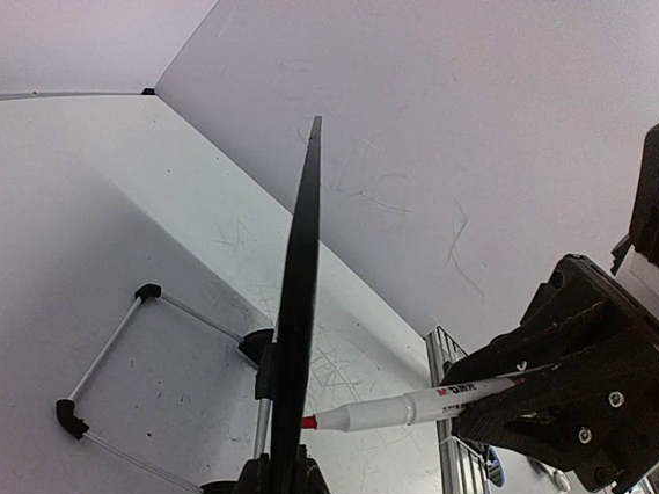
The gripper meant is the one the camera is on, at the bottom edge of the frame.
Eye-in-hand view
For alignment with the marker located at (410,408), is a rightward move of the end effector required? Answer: yep
